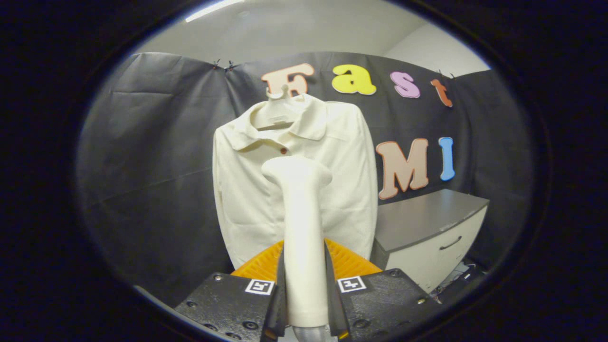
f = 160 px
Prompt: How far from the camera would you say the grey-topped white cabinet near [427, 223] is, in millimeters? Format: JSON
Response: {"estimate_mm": 346}

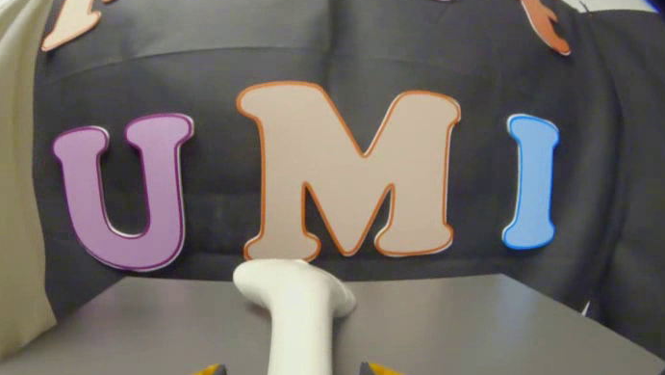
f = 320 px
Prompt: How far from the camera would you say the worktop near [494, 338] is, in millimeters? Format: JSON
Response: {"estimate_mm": 214}

